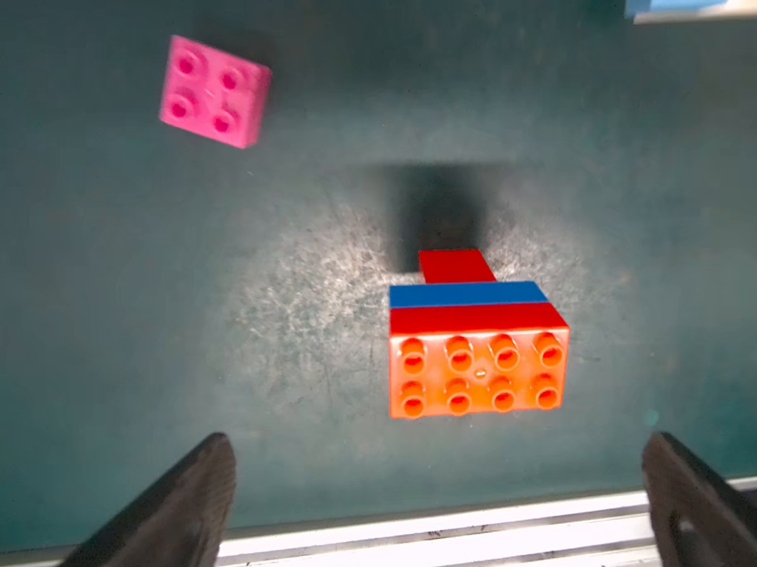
Seen from the camera, the pink four-stud square brick lies at a depth of 0.166 metres.
I need to move sideways to line up with the pink four-stud square brick, and the move is 0.088 metres to the left.
To line the gripper up with the pink four-stud square brick in its own frame, it must move 0.061 metres up.
